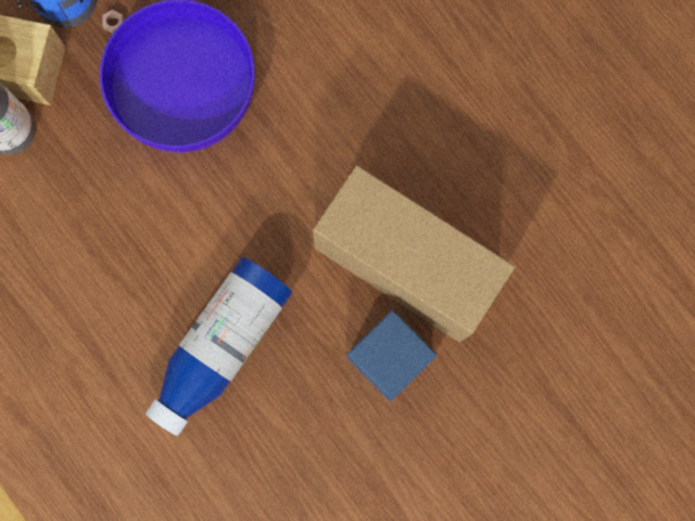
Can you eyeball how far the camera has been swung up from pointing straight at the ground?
9°
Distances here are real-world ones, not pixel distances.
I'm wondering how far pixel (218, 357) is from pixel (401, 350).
0.136 meters
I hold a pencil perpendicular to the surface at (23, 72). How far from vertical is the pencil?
0°
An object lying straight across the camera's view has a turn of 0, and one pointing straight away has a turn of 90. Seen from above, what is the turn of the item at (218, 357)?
56°
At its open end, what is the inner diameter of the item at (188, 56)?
0.118 meters
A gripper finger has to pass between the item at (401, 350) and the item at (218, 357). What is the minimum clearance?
0.062 meters
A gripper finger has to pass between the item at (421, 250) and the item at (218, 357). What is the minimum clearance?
0.041 meters
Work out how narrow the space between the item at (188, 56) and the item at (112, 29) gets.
0.011 meters
